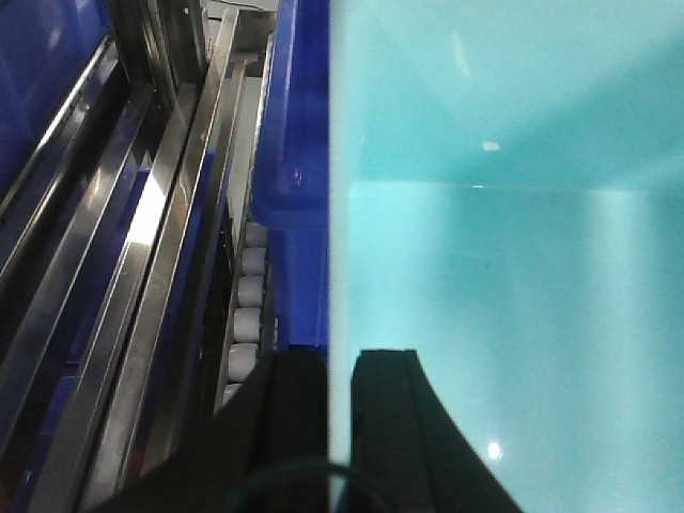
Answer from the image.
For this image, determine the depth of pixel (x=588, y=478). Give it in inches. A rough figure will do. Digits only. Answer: 8
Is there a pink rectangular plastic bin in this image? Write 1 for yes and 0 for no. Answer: 0
